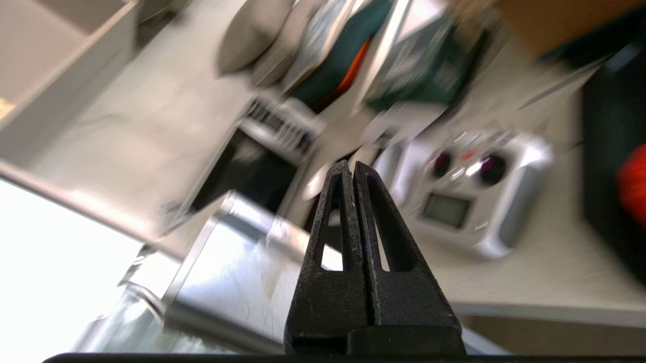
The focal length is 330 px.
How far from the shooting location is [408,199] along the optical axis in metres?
0.555

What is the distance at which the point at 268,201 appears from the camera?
1013 mm
